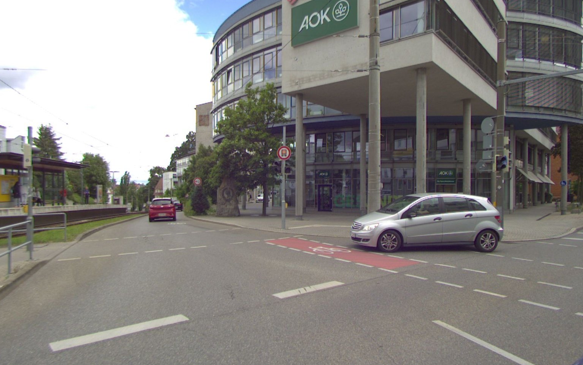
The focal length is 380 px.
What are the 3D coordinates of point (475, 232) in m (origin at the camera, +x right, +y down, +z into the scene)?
(5.02, 1.31, 10.71)

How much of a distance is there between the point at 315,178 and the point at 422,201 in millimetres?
21074

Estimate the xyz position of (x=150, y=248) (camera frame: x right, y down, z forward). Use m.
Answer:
(-4.00, 1.79, 10.45)

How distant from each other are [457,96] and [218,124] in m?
15.2

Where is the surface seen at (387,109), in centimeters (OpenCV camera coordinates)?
(655, -480, 2654)

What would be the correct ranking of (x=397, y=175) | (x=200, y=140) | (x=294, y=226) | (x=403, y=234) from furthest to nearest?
1. (x=200, y=140)
2. (x=397, y=175)
3. (x=294, y=226)
4. (x=403, y=234)

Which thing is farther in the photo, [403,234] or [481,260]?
[403,234]

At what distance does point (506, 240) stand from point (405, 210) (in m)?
4.61

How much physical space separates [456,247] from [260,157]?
14640mm

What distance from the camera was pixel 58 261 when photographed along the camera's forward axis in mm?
8246

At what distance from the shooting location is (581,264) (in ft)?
28.2

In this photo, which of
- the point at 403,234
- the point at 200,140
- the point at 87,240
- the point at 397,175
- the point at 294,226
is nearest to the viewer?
the point at 403,234

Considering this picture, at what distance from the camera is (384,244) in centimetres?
1043

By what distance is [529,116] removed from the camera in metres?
29.8

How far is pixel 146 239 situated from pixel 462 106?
72.3ft

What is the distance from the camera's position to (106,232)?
1513 cm

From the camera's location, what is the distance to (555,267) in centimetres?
827

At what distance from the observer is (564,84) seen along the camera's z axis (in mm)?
29649

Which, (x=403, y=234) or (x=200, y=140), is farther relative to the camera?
(x=200, y=140)

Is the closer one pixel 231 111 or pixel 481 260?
pixel 481 260

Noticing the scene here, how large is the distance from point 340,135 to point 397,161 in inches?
304

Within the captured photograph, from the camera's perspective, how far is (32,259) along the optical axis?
8142mm

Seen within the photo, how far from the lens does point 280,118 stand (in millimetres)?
26102
